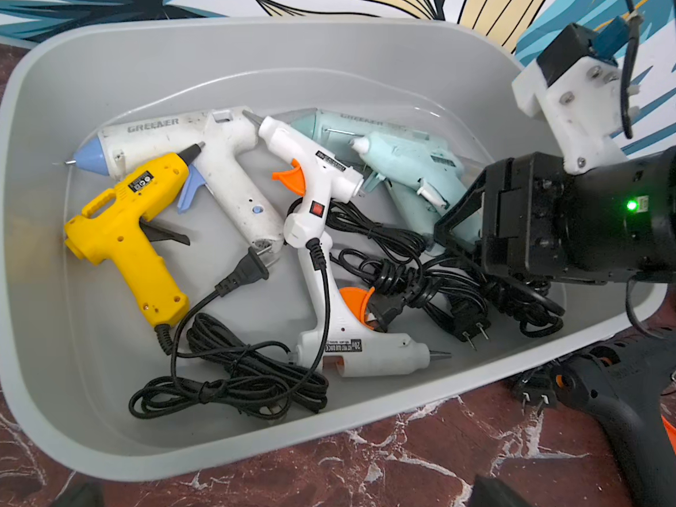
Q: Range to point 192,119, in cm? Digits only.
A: 33.5
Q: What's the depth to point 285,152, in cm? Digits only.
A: 34.5
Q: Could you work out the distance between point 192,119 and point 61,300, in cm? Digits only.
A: 18.0
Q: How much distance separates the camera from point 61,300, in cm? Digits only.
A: 24.8
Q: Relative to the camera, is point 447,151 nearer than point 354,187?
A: No
